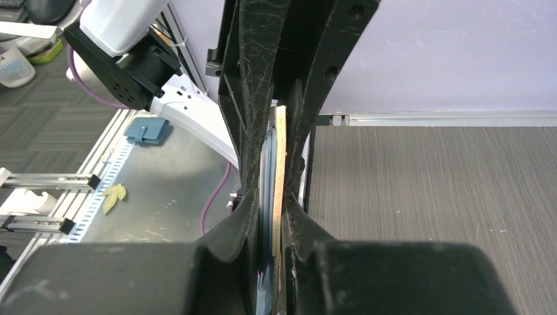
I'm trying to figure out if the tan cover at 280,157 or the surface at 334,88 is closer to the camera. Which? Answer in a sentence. The tan cover at 280,157 is nearer the lens.
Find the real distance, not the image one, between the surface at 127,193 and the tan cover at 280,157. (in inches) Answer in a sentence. I get 24.9 in.
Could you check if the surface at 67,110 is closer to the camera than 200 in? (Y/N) Y
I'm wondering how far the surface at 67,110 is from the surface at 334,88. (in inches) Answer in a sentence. I'd say 99.4 in.
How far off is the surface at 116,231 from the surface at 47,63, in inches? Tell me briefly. ~131.9 in
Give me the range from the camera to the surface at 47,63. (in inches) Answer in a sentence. That's 116.6 in.
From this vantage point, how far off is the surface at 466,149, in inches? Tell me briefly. Depth: 22.9 in.
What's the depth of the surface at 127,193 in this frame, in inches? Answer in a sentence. The surface at 127,193 sits about 25.9 in away.
